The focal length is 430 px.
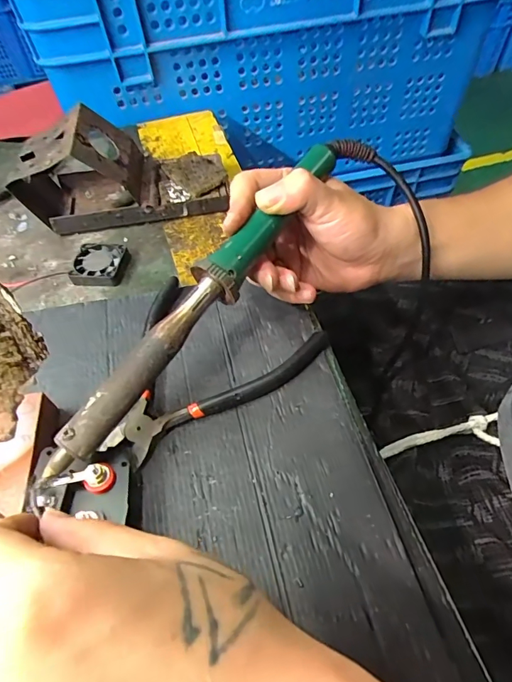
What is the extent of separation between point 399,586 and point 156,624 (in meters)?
0.143

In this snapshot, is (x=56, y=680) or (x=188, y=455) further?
(x=188, y=455)

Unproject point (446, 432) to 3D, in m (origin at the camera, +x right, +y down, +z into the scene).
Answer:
(0.174, 0.084, 0.388)

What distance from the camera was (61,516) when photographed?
0.579 feet

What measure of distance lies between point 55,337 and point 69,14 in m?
0.346

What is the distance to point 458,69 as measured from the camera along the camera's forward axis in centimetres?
57.7

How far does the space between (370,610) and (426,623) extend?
0.027m

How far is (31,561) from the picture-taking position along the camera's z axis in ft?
0.394

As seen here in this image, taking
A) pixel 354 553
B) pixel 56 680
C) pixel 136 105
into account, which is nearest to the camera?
pixel 56 680

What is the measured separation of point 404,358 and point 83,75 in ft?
1.532

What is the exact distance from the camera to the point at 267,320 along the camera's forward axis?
321 mm

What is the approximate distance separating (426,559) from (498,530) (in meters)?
0.158

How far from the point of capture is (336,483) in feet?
0.799

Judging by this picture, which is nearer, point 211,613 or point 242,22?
point 211,613

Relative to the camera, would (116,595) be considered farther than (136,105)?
No

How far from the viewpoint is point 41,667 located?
103 mm

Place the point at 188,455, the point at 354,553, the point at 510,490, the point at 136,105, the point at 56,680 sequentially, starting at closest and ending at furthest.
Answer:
the point at 56,680
the point at 354,553
the point at 188,455
the point at 510,490
the point at 136,105

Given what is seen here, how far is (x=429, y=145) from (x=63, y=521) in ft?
2.287

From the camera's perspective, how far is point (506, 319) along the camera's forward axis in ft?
1.432

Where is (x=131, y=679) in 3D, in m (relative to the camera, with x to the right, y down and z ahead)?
(-0.031, 0.085, 0.107)

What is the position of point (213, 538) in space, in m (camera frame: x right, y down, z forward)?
(-0.023, 0.106, 0.231)

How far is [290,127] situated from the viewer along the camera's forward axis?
588 millimetres

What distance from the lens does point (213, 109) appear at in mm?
552
